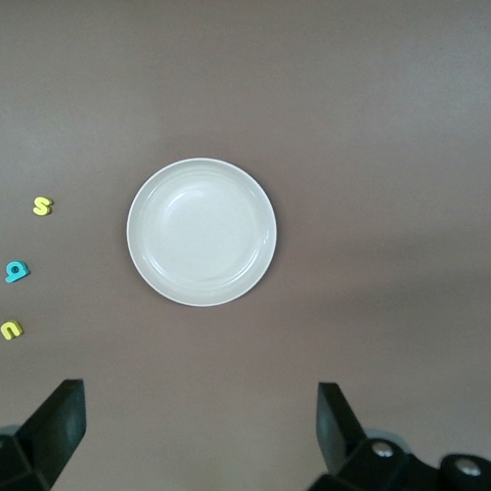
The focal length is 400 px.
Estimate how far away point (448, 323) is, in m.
0.571
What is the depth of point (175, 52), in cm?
50.8
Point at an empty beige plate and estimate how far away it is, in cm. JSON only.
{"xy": [203, 231], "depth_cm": 54.4}
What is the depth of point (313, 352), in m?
0.579
